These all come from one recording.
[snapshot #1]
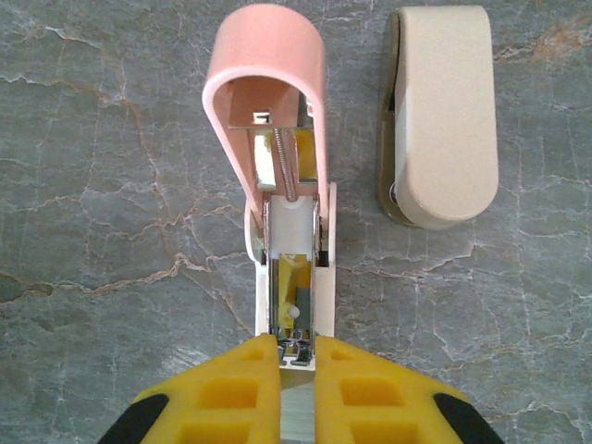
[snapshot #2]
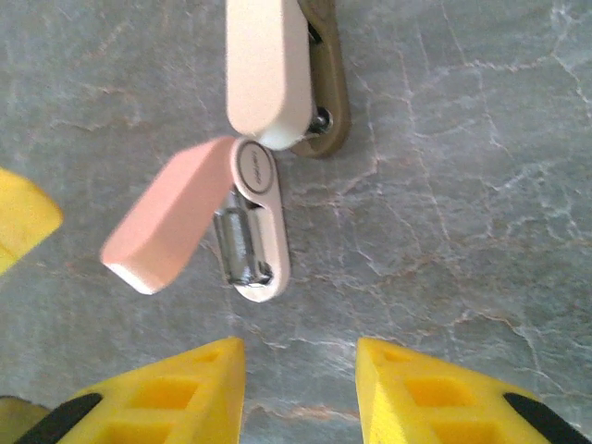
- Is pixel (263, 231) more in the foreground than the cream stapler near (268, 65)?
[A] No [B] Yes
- A
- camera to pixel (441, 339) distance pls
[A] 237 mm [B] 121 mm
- B
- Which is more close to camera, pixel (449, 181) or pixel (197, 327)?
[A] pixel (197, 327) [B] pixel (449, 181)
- B
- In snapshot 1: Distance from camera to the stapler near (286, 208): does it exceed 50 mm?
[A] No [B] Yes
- B
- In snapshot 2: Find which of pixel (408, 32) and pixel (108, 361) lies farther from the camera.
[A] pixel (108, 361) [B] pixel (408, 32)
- A
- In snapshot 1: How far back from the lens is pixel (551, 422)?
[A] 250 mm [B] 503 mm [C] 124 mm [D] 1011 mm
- C
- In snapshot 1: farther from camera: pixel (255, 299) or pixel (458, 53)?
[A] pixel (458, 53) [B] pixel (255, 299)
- B
